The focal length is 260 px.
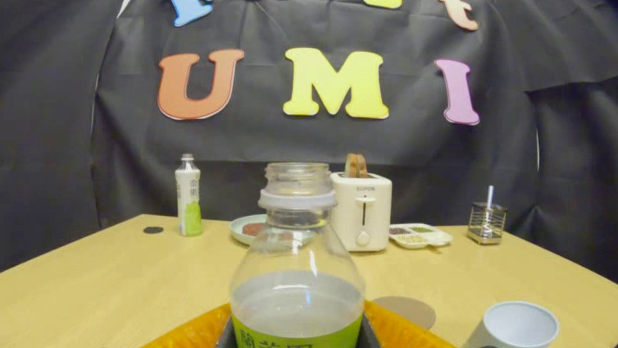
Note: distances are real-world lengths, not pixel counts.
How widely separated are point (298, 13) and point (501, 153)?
99.8 cm

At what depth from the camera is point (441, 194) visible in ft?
2.726

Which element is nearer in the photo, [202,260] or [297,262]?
[297,262]

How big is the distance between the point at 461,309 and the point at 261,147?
72.0cm

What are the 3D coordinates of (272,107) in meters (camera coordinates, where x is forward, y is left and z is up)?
(0.824, 0.115, 0.246)

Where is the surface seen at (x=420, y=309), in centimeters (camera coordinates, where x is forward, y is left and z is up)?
(28.2, -15.0, -19.9)

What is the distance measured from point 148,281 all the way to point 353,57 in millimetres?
942

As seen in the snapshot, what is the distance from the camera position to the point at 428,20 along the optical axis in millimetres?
856

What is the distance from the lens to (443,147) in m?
0.832

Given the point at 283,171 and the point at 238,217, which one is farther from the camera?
the point at 238,217

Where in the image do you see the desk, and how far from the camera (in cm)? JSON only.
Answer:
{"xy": [96, 290], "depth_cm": 24.1}

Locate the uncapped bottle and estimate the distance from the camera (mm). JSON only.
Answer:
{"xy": [297, 307], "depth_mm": 93}

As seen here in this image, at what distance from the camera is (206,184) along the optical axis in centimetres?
79.8

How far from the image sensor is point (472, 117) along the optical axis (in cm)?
83.8

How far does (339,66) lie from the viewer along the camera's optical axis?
84.4 centimetres

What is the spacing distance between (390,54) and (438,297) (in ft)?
2.965

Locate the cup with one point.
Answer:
(518, 336)

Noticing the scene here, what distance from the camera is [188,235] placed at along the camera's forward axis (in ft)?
1.829

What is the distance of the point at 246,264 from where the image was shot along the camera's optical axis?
0.362ft

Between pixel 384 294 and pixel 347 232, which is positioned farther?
pixel 347 232
